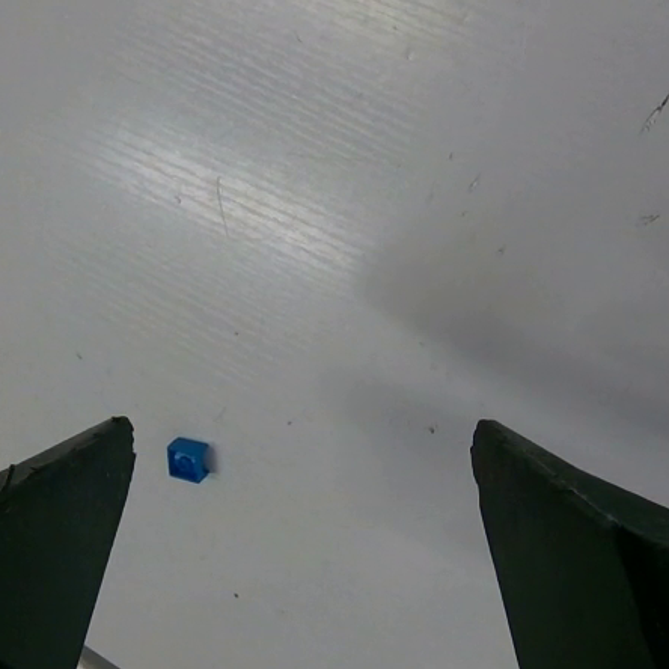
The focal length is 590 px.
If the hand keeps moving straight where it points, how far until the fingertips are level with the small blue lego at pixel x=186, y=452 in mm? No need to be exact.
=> That'd be 54 mm.
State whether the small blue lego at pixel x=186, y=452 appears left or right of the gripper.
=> The answer is left.
